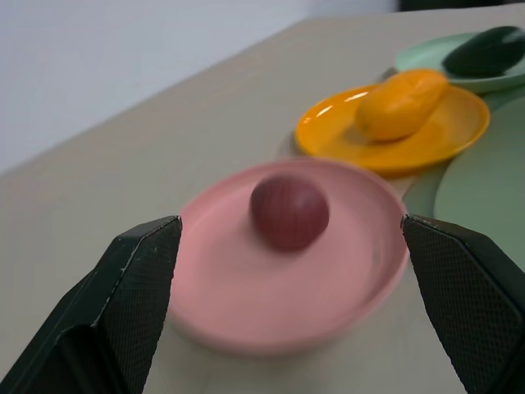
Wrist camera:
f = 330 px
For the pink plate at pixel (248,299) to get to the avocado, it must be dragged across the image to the right.
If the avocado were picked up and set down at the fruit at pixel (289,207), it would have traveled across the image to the left.
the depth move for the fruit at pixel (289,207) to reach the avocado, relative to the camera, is farther
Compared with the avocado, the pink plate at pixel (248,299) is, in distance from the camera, closer.
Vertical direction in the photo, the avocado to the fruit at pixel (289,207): down.
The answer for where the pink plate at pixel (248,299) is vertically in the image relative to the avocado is down.
